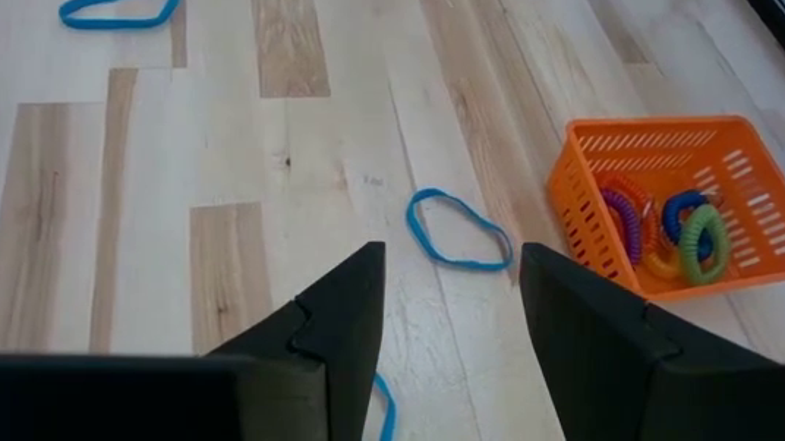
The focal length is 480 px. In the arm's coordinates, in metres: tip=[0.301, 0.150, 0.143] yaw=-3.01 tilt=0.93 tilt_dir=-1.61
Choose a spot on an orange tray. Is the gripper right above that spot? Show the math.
Orange tray: at (680, 154)
Going straight down, the gripper lands at: (359, 377)
Error right in the image ~ 0.221 m
Error up in the image ~ 0.155 m
Image right, in the arm's axes = (cos(yaw), sin(yaw)) = (cos(-3.01), sin(-3.01)) = (-0.991, -0.131)
Image up, in the arm's axes = (-sin(yaw), cos(yaw)) = (0.131, -0.991)
Move = error right * image right + error up * image up = 0.221 * (-0.991, -0.131) + 0.155 * (0.131, -0.991) = (-0.199, -0.183) m
Goal = tip + move = (0.301, 0.150) + (-0.199, -0.183) = (0.102, -0.033) m
Length of the move = sqrt((-0.199)**2 + (-0.183)**2) = 0.270 m
Lined up (within 0.02 m)? 0.270 >= 0.02, so no
